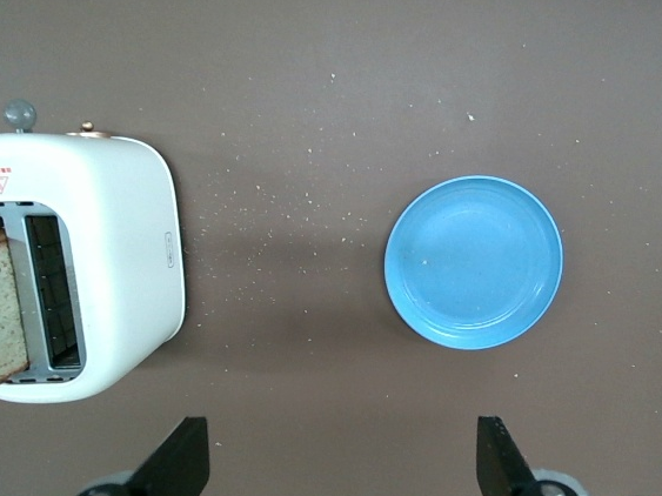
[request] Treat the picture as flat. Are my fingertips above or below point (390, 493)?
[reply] Above.
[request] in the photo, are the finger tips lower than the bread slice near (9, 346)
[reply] Yes.
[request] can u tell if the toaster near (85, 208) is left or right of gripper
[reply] Left.
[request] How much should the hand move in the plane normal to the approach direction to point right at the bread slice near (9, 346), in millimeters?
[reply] Left: 274 mm, down: 26 mm.
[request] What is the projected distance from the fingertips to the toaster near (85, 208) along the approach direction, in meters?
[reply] 0.190 m.
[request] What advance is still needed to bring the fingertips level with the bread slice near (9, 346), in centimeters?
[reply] 18.6 cm.
